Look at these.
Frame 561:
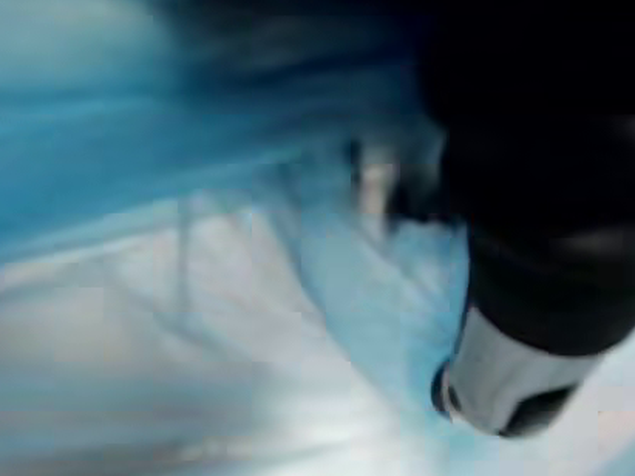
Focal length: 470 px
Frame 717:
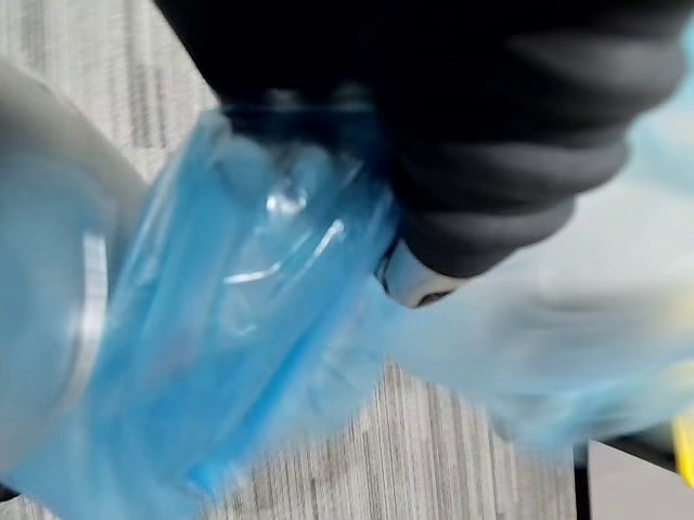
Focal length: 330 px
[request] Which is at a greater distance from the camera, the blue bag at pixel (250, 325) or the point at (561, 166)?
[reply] The blue bag at pixel (250, 325)
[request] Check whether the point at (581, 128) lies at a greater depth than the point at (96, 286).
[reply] No
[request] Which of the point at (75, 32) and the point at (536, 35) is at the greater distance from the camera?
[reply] The point at (75, 32)
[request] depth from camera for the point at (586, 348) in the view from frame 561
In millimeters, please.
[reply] Roughly 66 mm
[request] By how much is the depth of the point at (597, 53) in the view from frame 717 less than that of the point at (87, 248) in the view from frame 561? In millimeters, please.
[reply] 140 mm
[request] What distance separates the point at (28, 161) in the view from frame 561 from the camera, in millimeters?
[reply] Roughly 178 mm
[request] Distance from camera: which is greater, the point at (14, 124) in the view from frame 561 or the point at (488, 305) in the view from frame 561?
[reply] The point at (14, 124) in the view from frame 561
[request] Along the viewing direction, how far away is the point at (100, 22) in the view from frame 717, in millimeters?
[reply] Roughly 458 mm
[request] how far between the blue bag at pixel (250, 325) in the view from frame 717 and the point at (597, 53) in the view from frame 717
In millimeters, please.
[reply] Roughly 102 mm
